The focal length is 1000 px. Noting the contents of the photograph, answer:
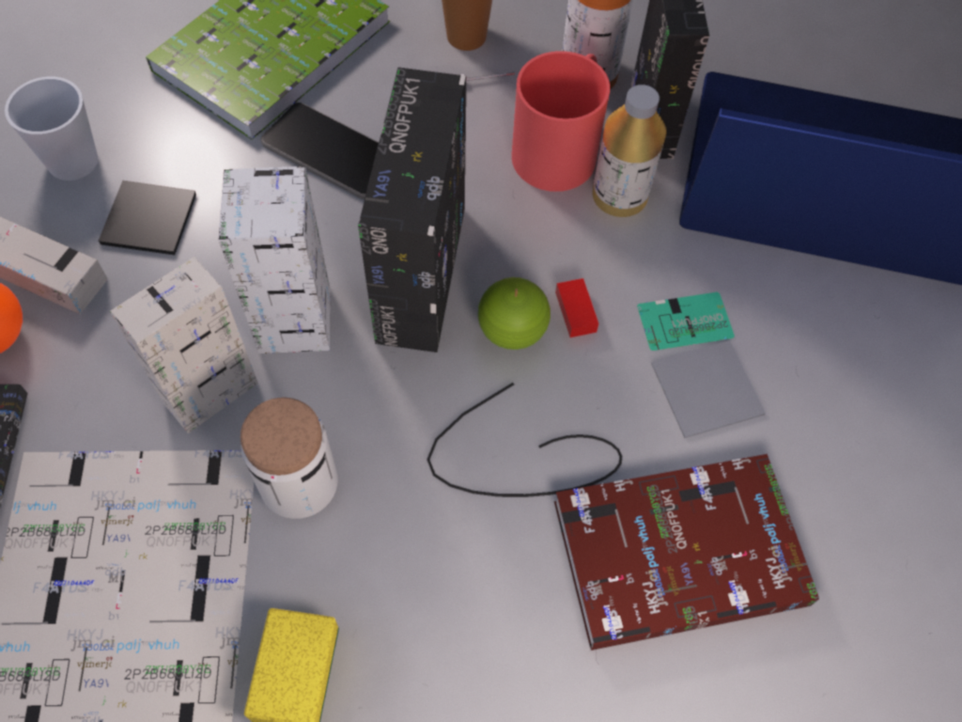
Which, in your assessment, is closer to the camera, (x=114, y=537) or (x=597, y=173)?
(x=114, y=537)

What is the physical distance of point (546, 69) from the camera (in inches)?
40.36

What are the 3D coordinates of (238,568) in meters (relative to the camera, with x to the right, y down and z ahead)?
(-0.209, 0.178, 0.864)

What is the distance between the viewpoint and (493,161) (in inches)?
42.54

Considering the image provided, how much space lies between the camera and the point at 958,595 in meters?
0.867

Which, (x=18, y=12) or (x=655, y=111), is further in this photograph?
(x=18, y=12)

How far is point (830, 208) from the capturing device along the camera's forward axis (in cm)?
94.1

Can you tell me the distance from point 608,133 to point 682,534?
0.387m

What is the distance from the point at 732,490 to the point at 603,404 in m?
0.143

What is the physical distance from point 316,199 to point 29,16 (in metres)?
0.437

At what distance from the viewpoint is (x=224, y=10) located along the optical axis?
1.146 metres

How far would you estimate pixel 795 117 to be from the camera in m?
1.103

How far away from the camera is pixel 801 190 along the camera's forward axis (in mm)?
925

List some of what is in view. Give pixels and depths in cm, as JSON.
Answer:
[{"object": "tile", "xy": [147, 217], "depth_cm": 102.7}, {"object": "phone", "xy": [323, 148], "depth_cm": 107.3}]

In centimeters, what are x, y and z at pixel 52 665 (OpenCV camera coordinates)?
(-35.1, 24.9, 82.2)

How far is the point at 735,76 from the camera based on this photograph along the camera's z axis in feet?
3.709

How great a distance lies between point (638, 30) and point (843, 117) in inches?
10.06

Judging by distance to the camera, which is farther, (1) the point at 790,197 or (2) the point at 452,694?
(1) the point at 790,197
